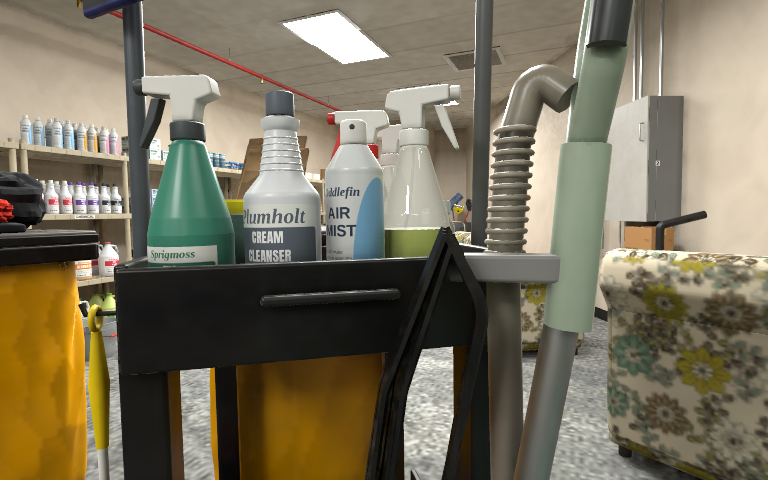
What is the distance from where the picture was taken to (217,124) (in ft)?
18.235

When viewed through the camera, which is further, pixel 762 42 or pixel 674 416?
pixel 762 42

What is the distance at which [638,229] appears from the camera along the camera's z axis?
3.139 meters

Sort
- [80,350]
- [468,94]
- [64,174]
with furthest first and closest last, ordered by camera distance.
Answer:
[468,94], [64,174], [80,350]

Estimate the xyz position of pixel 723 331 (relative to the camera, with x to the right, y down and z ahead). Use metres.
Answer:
(1.122, 0.302, 1.471)

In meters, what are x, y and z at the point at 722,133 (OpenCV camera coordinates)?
(2.090, -0.658, 2.749)

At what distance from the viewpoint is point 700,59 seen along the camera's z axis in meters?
2.910

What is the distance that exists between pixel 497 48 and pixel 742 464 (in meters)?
4.117

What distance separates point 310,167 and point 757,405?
22.450 feet

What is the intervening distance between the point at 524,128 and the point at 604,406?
234.1cm

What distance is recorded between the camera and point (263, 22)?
389.5cm

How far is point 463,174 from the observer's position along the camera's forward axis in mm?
8950

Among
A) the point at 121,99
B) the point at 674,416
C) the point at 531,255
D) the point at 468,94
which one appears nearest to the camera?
the point at 531,255

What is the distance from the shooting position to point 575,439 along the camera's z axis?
1.975 meters

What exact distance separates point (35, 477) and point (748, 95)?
354.7 cm

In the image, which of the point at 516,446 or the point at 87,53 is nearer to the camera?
the point at 516,446

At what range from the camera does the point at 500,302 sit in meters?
0.436

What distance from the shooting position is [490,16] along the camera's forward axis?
57.7cm

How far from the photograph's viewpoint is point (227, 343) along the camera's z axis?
17.16 inches

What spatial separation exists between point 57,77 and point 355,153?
4529mm

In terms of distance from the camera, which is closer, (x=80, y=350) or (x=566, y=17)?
(x=80, y=350)

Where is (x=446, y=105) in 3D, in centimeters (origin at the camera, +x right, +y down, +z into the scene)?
(97.6, -210.0, 695.2)

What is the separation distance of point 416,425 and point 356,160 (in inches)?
75.81
